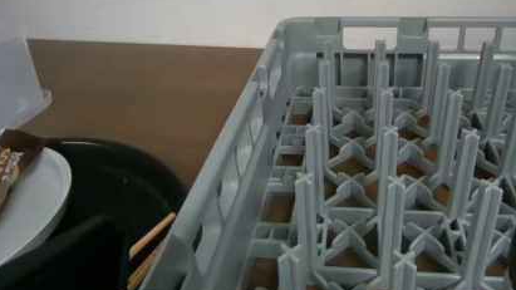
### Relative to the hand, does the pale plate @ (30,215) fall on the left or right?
left

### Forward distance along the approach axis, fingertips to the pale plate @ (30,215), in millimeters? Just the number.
192

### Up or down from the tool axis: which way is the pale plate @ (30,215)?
down

